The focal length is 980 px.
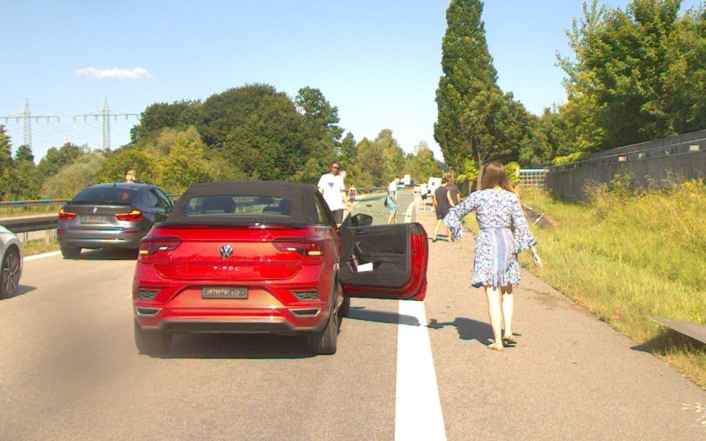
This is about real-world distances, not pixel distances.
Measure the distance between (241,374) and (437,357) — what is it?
1.77 metres

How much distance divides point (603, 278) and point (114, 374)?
7.76m

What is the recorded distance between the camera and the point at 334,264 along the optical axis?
34.6 feet

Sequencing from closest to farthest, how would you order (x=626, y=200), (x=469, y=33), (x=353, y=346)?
(x=353, y=346) < (x=626, y=200) < (x=469, y=33)

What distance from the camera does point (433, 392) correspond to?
744 cm

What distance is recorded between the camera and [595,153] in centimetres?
3593

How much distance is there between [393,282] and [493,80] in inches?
2243

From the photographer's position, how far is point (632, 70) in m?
30.1

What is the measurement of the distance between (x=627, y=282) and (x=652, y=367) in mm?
5289

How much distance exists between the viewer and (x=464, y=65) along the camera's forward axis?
6470cm

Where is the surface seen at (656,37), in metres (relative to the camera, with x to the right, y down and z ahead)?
(9.84, -5.66, 31.00)

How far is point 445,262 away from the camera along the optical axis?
19.6 metres

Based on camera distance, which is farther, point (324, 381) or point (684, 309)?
point (684, 309)

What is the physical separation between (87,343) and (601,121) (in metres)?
29.2

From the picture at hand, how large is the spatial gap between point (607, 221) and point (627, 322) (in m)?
16.4

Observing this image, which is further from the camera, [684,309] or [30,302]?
[30,302]

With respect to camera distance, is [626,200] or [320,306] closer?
[320,306]

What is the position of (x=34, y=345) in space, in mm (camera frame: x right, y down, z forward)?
(-3025, 1133, 9694)

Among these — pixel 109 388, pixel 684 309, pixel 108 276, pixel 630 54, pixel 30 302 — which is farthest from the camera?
pixel 630 54

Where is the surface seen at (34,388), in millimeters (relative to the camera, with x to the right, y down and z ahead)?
(-2387, 1203, 7663)

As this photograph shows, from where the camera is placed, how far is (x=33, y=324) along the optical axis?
11049mm

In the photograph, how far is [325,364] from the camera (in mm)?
8503

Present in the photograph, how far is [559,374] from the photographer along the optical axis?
8031 millimetres
